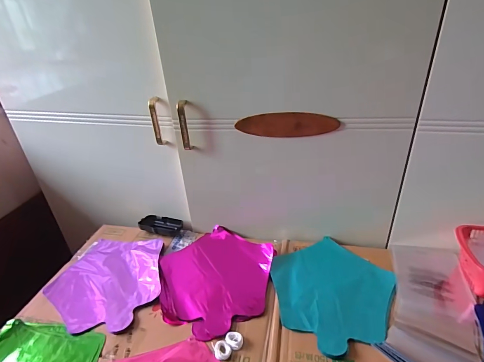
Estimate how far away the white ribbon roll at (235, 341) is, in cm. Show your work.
Edges: (234, 331), (234, 350)
True size: about 3.0 cm
Size in the image = 350 - 331 = 19 px
Focal length: about 300 px
Depth = focal length * true size / size in the image = 300 * 3.0 / 19 = 47.4 cm
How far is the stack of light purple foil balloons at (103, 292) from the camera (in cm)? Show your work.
Edges: (66, 328), (162, 240)
True size: about 26.5 cm
Size in the image = sqrt((162 - 66)^2 + (328 - 240)^2) = 130 px
Depth = focal length * true size / size in the image = 300 * 26.5 / 130 = 61.2 cm
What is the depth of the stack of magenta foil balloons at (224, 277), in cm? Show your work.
Edges: (215, 226), (215, 338)
True size: about 22.6 cm
Size in the image = 338 - 226 = 112 px
Depth = focal length * true size / size in the image = 300 * 22.6 / 112 = 60.5 cm
